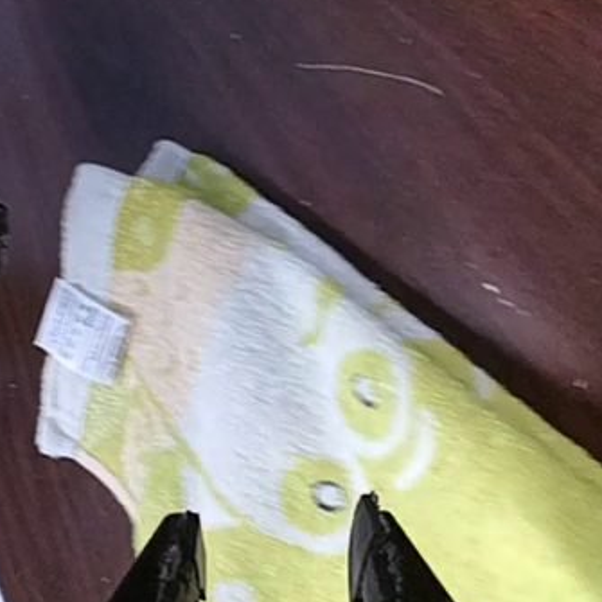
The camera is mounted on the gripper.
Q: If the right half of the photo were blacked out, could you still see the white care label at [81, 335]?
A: yes
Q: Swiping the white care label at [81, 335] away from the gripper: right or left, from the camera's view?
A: left
